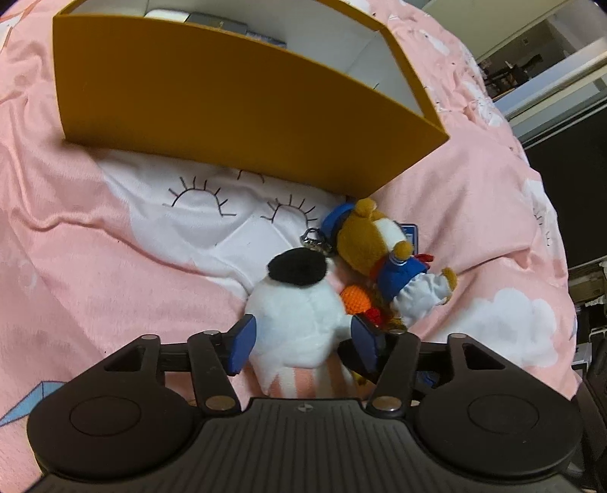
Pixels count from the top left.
Give a pixel on the open yellow box, and its distance along the optical axis in cm.
Answer:
(227,110), 16.2 centimeters
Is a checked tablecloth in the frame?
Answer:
no
So how far is the spot at (233,170) from the white plush toy @ (299,314), in cm? Leave out the unit.
Answer:
14.0
Please determine how far apart the spot at (538,231) and the brown bear plush @ (383,243) are. (in cm) Leave out the unit.
Answer:
25.8
Give the pixel coordinates of a metal keychain clip.
Answer:
(315,241)
